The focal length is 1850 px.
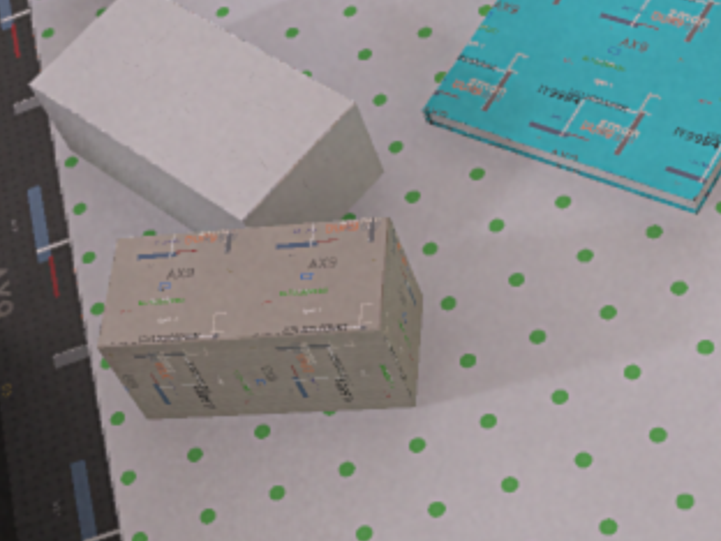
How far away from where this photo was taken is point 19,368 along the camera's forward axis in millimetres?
2008

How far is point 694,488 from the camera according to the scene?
0.805m

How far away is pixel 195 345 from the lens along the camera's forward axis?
0.830m

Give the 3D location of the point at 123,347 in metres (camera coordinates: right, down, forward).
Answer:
(-0.108, 0.035, 0.838)

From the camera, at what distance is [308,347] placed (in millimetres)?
824

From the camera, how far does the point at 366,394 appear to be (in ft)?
2.802

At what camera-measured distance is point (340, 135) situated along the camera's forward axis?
0.898 metres

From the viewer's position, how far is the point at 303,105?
90.2 centimetres

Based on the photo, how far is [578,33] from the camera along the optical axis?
3.098 ft
